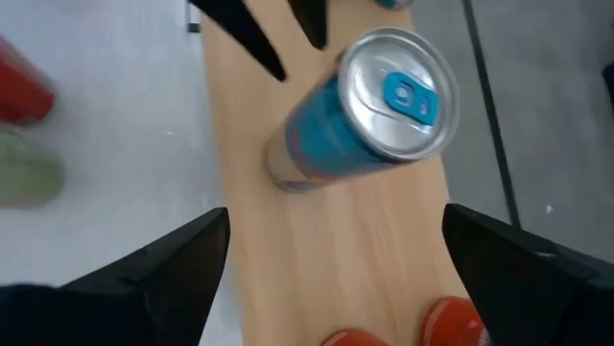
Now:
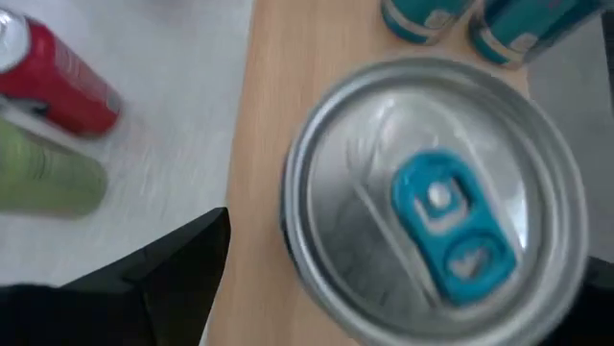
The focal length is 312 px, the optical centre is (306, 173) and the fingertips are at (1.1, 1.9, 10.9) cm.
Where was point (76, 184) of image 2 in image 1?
[39, 170]
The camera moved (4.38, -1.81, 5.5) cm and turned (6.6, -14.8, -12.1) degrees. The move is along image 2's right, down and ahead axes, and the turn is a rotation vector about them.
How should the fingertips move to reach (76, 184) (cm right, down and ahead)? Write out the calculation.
Match in image 1: (39, 170)
Lens distortion: small
With the camera's turn undone = (39, 170) rotated by (-6.6, 14.8, 12.1) degrees = (157, 164)
Shift in x = 157 − 76 = 81 px
Pixels from centre = 157 − 306 = -149 px
Depth = (focal length × move right − pixels from centre × move ahead) / shift = (312 × 4.38 − (-149) × 5.5) / 81 = (1366.56 − (-819.5)) / 81 = 2186.06 / 81 = 27.0 cm
Right of the camera ≈ -20.2 cm
Down from the camera ≈ 1.0 cm
From the fingertips = (right, down, depth) − fingertips = (-20.2, 1.0, 27.0) − (1.1, 1.9, 10.9) = (-21.3, -0.9, 16.1) cm
Between the fingers? no
